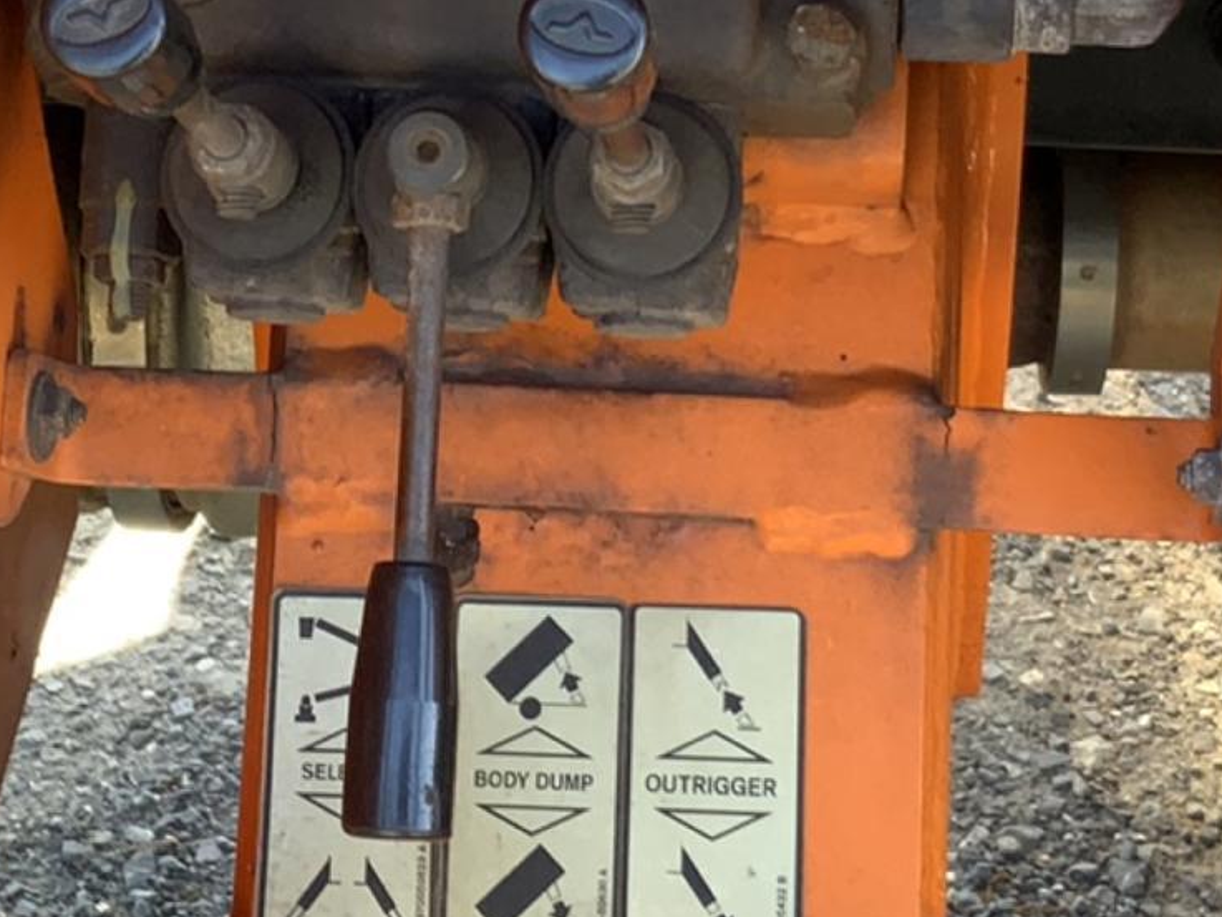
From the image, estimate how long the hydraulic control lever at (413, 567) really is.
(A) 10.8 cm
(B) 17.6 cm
(B) 17.6 cm
